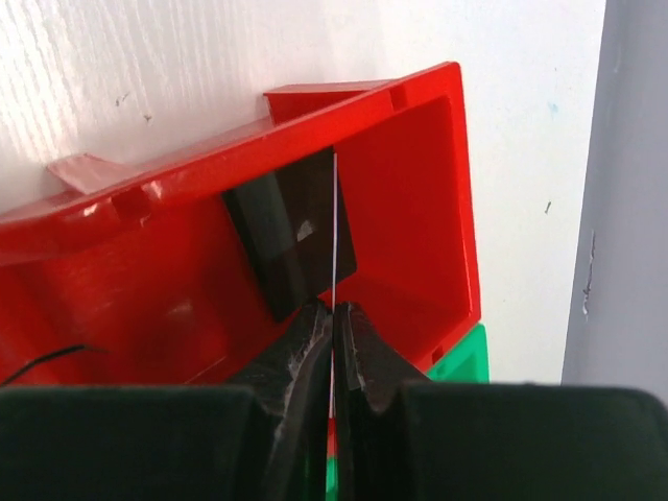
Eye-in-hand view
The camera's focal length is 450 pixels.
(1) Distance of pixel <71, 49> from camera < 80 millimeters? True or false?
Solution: false
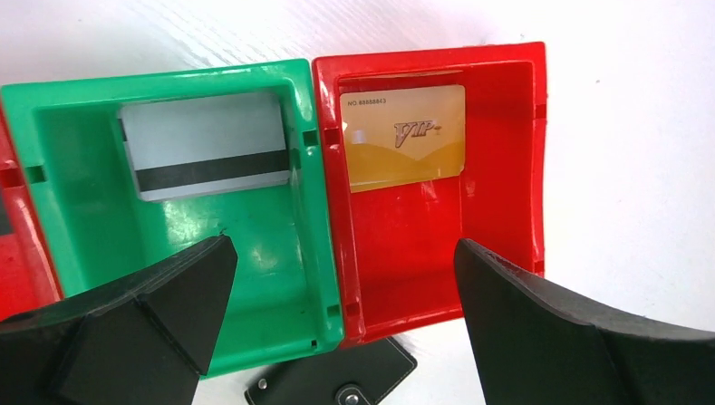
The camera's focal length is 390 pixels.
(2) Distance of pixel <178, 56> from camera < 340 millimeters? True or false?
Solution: true
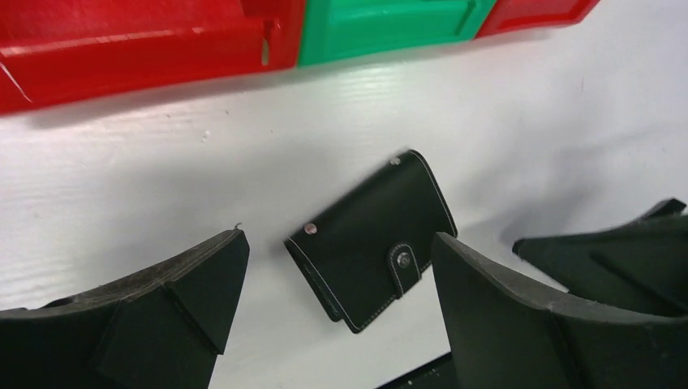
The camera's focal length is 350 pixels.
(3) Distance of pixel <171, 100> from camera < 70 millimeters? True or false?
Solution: false
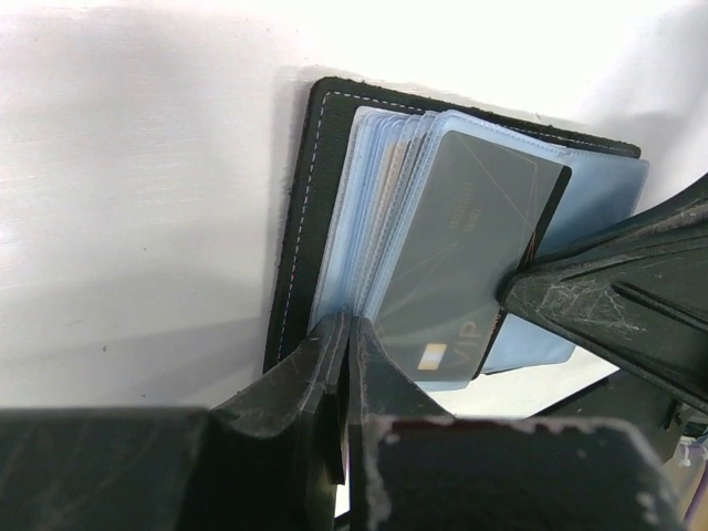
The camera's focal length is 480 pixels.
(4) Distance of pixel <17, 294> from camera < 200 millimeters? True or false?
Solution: true
